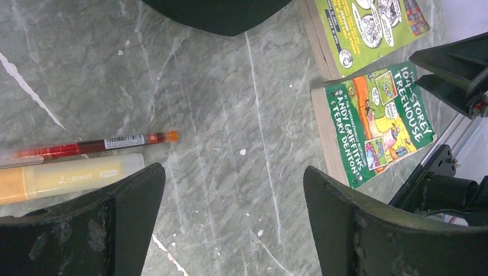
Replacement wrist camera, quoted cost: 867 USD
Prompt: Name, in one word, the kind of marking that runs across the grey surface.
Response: Veins

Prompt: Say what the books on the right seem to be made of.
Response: Paper and card

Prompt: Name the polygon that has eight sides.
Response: An octagon

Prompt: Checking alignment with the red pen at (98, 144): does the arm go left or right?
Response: Left.

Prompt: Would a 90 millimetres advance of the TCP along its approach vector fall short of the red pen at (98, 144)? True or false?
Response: False.

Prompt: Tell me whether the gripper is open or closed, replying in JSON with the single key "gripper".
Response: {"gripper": "open"}

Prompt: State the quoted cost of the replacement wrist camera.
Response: 867 USD

